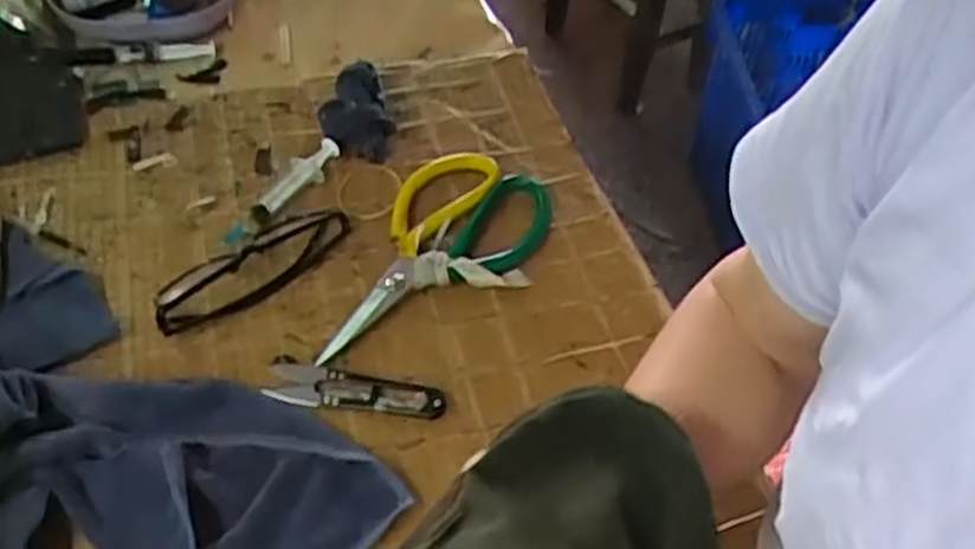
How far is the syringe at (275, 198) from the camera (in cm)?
60.7
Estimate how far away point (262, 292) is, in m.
0.55
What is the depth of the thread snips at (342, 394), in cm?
52.2
